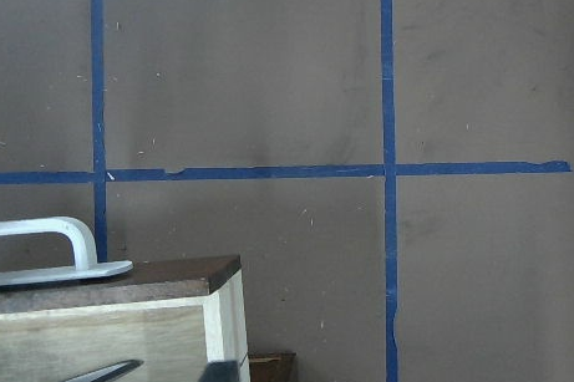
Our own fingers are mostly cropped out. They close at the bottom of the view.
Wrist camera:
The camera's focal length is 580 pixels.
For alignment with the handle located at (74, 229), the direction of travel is left.
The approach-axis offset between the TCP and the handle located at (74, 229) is 211 mm.
